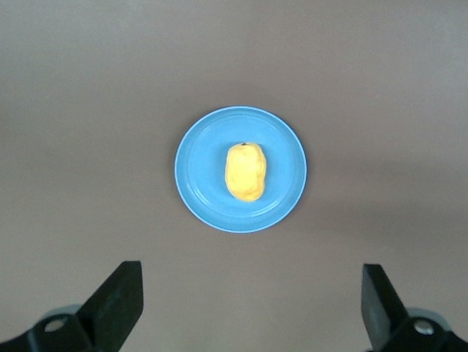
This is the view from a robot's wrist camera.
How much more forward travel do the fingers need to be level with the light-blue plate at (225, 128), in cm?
41.1 centimeters.
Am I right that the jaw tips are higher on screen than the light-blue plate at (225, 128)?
No.
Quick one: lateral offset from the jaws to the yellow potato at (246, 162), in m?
0.034 meters to the left.
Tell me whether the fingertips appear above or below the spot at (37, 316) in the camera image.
Above.
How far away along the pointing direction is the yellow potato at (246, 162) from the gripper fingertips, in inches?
14.6 inches.
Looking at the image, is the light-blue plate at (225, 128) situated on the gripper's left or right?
Left.
